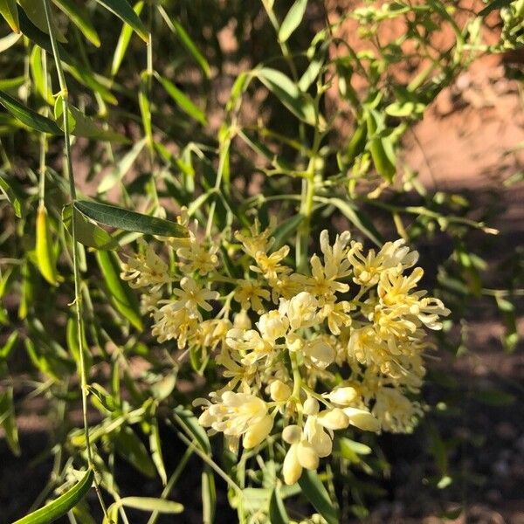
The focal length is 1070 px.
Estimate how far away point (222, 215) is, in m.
0.359
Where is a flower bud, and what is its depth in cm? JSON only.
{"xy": [292, 465], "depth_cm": 25.5}
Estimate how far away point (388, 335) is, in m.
0.271
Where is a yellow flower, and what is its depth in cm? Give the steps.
Location: (146, 270)
Edges: (122, 263), (171, 279)
Span in the image = √((171 - 122)² + (279 - 263)²) = 52 px
Actual span ≈ 1.4 cm
Distance = focal length × actual span / span in the image = 1070 × 1.4 / 52 = 28.8 cm
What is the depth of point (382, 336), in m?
0.272
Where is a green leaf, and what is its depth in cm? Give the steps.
Location: (129, 219)
Edges: (73, 204), (188, 234)
Span in the image = √((188 - 73)² + (234 - 204)²) = 119 px
Actual span ≈ 2.9 cm
Distance = focal length × actual span / span in the image = 1070 × 2.9 / 119 = 26.1 cm
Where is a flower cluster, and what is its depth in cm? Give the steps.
Location: (295, 336)
Edges: (122, 276), (424, 373)
Span in the image = √((424 - 122)² + (373 - 276)²) = 317 px
Actual span ≈ 8.3 cm
Distance = focal length × actual span / span in the image = 1070 × 8.3 / 317 = 28.0 cm
